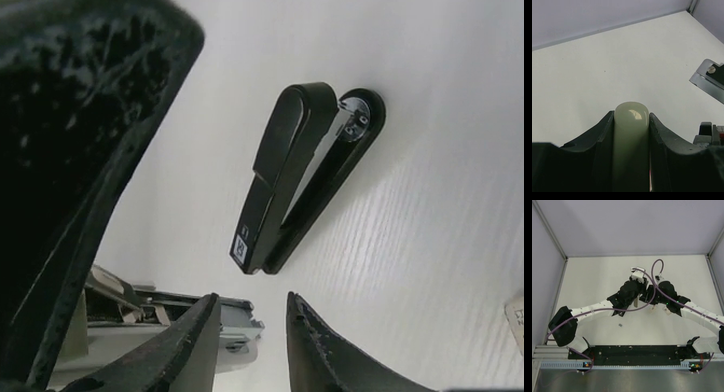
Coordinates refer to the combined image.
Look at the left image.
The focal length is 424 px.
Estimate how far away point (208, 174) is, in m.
0.389
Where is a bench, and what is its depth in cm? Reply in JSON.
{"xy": [454, 147], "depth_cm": 23.9}
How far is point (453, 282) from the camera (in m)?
0.243
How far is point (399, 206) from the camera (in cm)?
26.4
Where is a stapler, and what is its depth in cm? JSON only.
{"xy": [287, 163], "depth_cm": 24.8}
